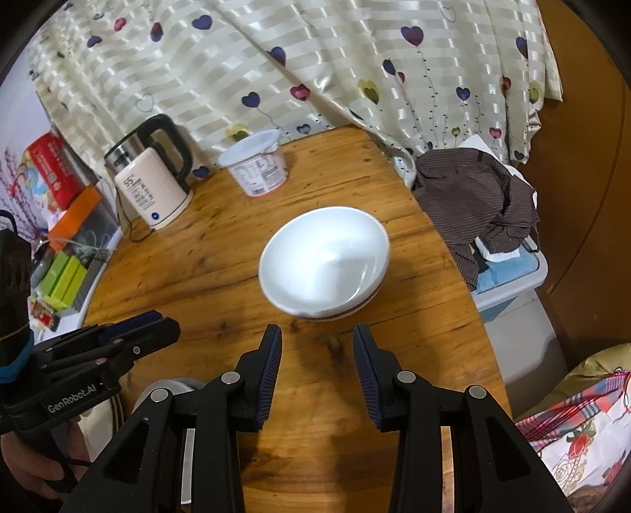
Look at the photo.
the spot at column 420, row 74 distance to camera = 45.5 cm
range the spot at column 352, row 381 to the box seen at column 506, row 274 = 55.9 cm
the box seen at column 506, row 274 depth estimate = 48.5 cm
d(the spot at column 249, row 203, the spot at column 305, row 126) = 32.1 cm
